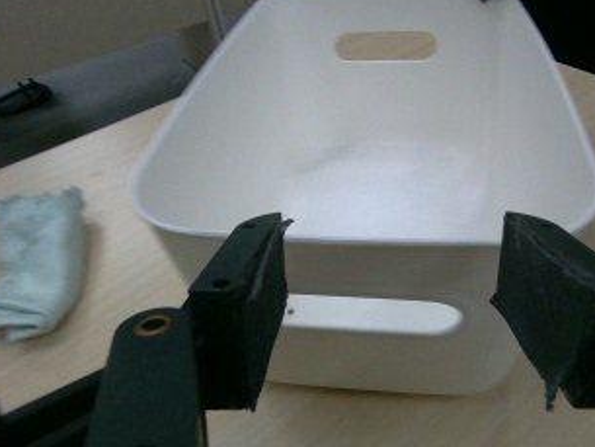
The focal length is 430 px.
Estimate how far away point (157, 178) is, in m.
0.204
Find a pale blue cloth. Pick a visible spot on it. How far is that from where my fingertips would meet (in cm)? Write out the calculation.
Where the fingertips would meet: at (395, 241), depth ≈ 11.4 cm
Pale blue cloth: at (30, 301), depth ≈ 28.6 cm
Ahead = object depth - fingertip depth = 28.6 - 11.4 = 17.2 cm
Right of the fingertips ≈ -23.3 cm
Down from the fingertips ≈ 5.3 cm
Total distance = √(ahead² + right² + down²) = √(17.2² + (-23.3)² + 5.3²) = 29.4 cm
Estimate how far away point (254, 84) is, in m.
0.319
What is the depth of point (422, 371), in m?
0.215
